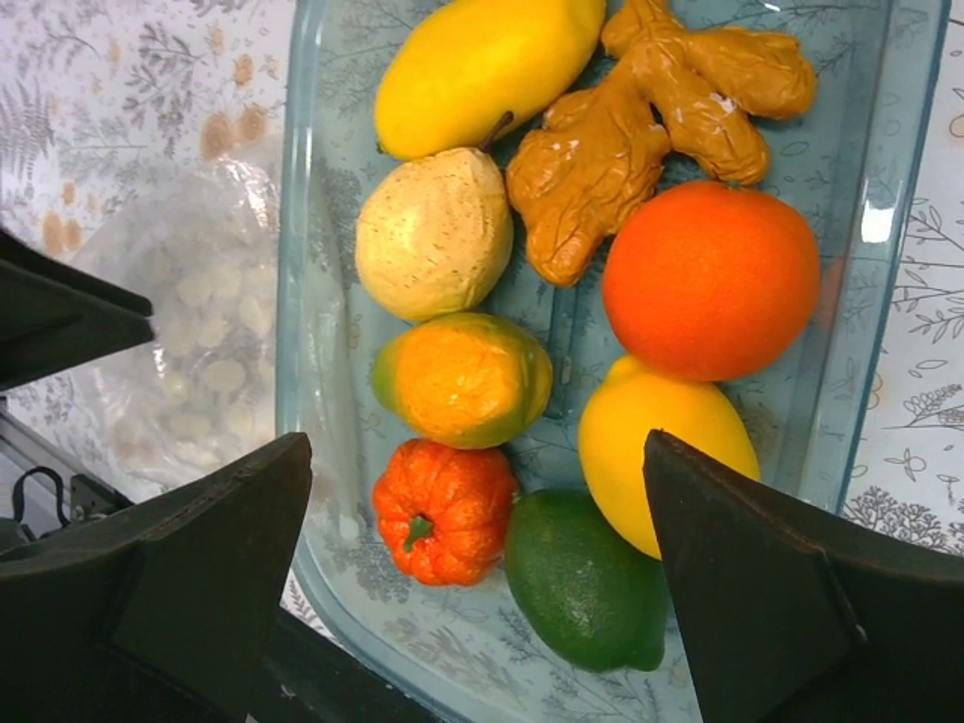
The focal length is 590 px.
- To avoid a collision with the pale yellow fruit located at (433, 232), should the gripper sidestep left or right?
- right
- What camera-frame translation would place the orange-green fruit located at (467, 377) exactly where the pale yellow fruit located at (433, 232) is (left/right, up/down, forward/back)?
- 1.5 cm left, 6.3 cm up, 0.9 cm forward
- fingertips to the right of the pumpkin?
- yes
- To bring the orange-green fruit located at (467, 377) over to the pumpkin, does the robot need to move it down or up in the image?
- down
